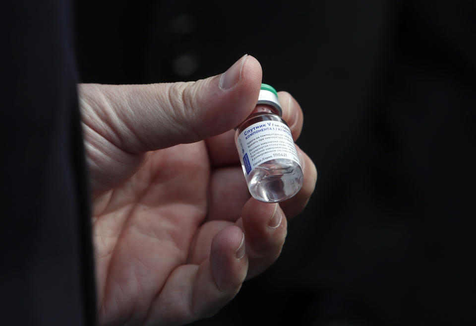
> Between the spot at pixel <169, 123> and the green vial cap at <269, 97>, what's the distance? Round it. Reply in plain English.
As the crow flies, the spot at pixel <169, 123> to the green vial cap at <269, 97> is 0.03 meters.
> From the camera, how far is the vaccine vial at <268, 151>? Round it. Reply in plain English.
In camera coordinates, the vaccine vial at <268, 151> has a depth of 0.14 meters.
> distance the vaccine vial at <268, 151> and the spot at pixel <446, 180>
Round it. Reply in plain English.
distance from the vaccine vial at <268, 151> to the spot at pixel <446, 180> is roughly 0.09 meters
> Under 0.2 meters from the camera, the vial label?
Yes
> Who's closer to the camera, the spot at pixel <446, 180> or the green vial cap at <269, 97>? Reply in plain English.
Depth-wise, of the spot at pixel <446, 180> and the green vial cap at <269, 97>, the nearer is the green vial cap at <269, 97>.
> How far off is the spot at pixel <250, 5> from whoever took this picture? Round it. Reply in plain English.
From where the picture was taken, the spot at pixel <250, 5> is about 0.21 meters away.
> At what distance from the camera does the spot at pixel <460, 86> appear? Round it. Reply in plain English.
The range from the camera to the spot at pixel <460, 86> is 0.21 meters.
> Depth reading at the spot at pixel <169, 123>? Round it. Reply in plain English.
Measured from the camera, the spot at pixel <169, 123> is 0.16 meters away.
